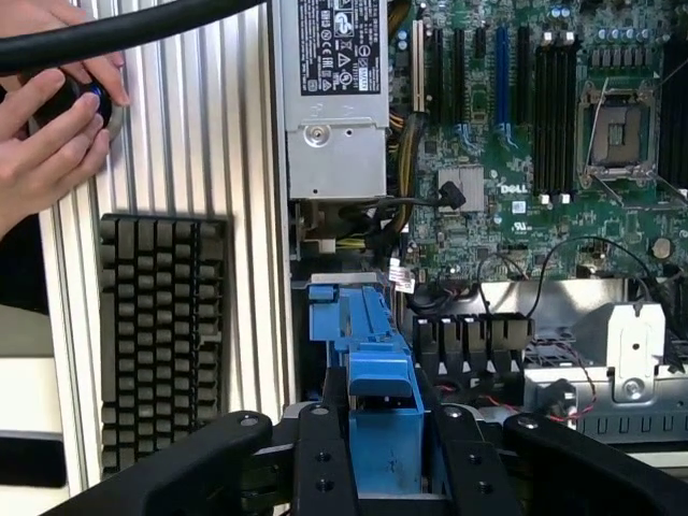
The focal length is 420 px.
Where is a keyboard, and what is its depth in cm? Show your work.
Pixel: (162, 324)
Edges: (102, 345), (221, 345)
Size in the image = 221 - 102 = 119 px
Physical size ~ 11.9 cm
Depth = focal length * physical size / size in the image = 420 * 11.9 / 119 = 42.0 cm
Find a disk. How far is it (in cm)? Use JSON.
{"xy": [382, 403], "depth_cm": 11.8}
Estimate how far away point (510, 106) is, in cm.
41.0
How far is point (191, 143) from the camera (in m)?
0.43
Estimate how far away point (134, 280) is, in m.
0.42
